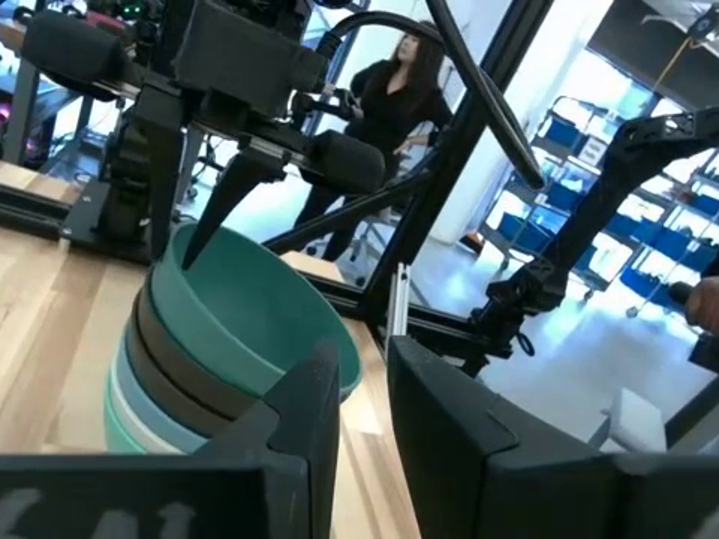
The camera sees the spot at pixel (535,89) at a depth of 4.67m.
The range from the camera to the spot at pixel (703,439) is 1.15m.
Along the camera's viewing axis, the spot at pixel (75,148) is 2.30m out.
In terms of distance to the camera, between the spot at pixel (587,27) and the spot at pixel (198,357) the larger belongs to the spot at pixel (587,27).
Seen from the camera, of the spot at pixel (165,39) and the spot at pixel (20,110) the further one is the spot at pixel (20,110).
